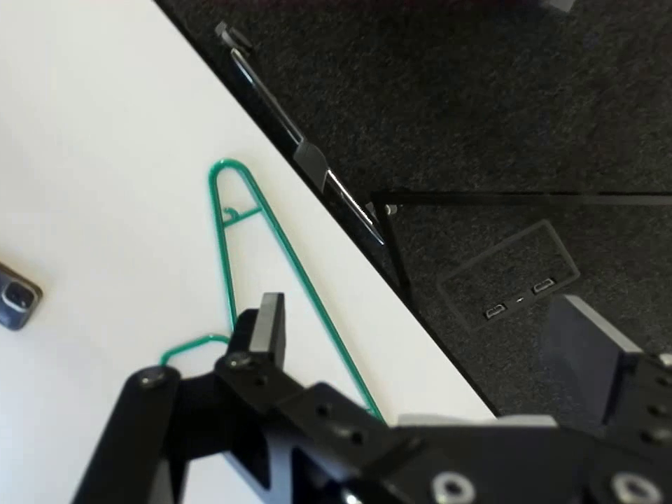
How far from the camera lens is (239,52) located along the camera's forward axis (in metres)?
1.06

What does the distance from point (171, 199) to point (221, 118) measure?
0.345 feet

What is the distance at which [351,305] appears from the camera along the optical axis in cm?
55.0

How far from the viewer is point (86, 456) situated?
67.8 centimetres

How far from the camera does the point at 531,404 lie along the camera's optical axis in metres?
1.54

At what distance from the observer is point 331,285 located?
540 millimetres

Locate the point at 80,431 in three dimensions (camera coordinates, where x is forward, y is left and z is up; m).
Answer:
(0.657, 0.357, -0.251)

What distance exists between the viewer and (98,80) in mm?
458

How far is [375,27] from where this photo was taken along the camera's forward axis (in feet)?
3.62

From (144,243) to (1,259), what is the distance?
0.585 feet

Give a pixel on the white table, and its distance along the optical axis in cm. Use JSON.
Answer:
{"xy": [87, 175], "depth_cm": 49.9}

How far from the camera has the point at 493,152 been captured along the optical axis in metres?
1.22

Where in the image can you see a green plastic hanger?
[313, 297]

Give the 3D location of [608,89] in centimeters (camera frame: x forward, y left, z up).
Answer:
(114.9, -63.9, 38.1)

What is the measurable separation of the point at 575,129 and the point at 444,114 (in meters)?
0.32

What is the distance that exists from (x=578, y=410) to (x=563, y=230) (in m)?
0.63

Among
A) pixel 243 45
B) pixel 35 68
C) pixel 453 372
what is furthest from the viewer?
pixel 243 45

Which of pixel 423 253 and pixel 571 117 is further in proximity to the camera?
pixel 423 253

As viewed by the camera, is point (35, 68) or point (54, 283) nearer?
point (35, 68)
